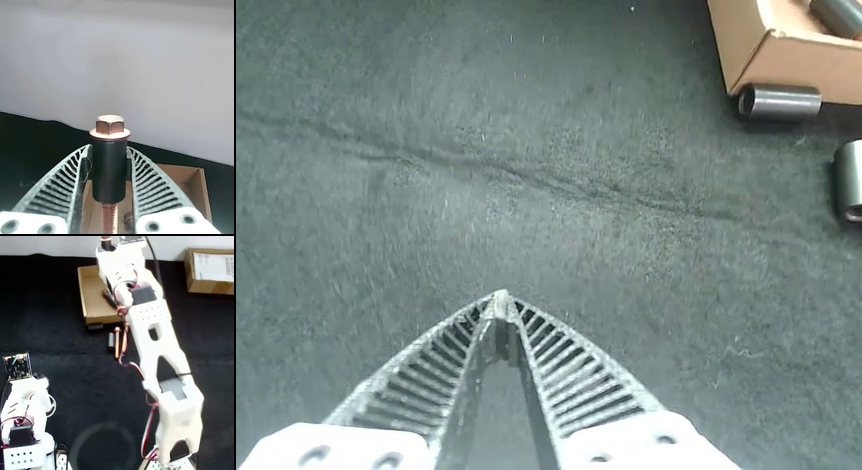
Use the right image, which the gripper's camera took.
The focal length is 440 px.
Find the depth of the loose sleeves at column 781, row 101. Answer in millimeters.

210

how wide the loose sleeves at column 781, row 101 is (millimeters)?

16

